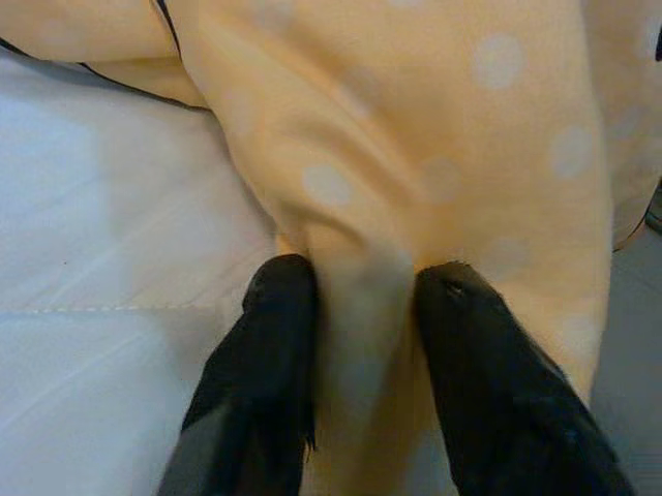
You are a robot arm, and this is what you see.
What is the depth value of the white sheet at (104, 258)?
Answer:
Estimated at 112 millimeters.
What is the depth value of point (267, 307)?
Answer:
Estimated at 74 millimeters.
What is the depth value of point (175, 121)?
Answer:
Estimated at 138 millimeters.
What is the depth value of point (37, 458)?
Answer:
Estimated at 88 millimeters.
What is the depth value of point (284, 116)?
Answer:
Estimated at 86 millimeters.
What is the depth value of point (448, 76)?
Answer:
Estimated at 83 millimeters.
